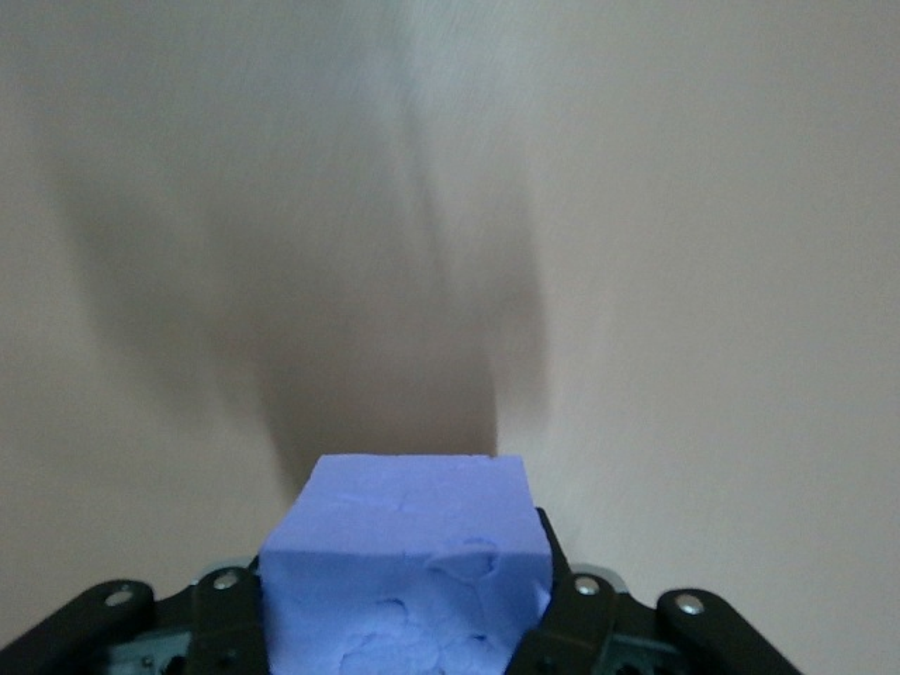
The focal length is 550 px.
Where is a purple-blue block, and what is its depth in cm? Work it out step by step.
Location: (408, 566)
Edges: (260, 565), (550, 565)
Size in pixels = 550 - 260 = 290 px
Physical size ≈ 6.0 cm
Distance from the camera = focal length * physical size / size in pixels = 550 * 6.0 / 290 = 11.4 cm
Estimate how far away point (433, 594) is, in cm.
11.3
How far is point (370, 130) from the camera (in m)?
0.170
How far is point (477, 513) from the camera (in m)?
0.127
